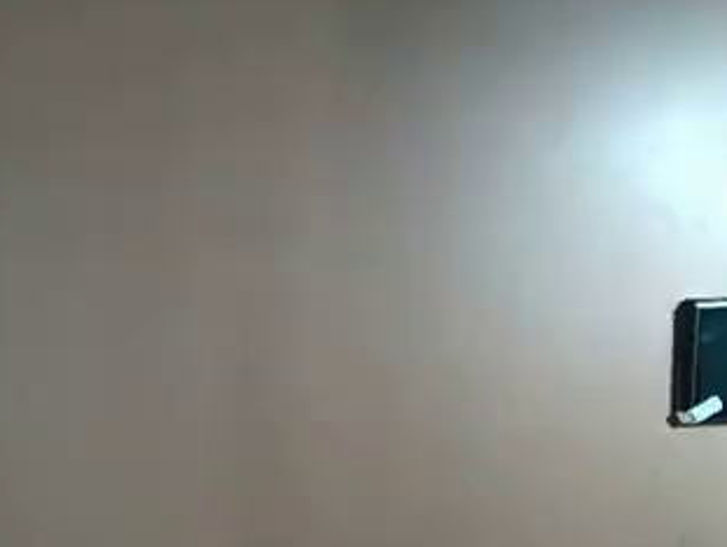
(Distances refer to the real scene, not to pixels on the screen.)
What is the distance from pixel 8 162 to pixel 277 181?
0.598 ft

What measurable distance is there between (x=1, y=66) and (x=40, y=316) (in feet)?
0.561

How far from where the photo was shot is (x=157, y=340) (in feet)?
2.034

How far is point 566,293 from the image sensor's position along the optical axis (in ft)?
2.177

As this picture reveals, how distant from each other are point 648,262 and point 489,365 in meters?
0.133

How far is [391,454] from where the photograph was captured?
65.9 centimetres

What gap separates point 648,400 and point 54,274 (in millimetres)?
433

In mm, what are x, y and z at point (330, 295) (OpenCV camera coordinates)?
(-25, 16, 636)

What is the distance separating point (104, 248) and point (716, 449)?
1.527 ft

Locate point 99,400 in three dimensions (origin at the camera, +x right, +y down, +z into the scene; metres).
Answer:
(-0.186, 0.090, 0.619)

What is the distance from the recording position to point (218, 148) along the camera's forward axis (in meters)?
0.608

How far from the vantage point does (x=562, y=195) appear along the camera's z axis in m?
0.652

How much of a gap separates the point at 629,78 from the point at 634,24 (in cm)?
3.6

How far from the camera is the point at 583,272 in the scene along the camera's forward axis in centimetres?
66.3

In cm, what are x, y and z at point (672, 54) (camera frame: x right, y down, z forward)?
(20.6, -14.8, 64.9)

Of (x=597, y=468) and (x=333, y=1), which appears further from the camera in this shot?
(x=597, y=468)

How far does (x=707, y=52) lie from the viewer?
0.652 m

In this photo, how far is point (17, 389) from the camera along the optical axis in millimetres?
609

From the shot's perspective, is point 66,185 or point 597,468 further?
point 597,468

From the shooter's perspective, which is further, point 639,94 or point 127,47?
point 639,94

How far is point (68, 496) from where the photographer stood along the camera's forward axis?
625mm
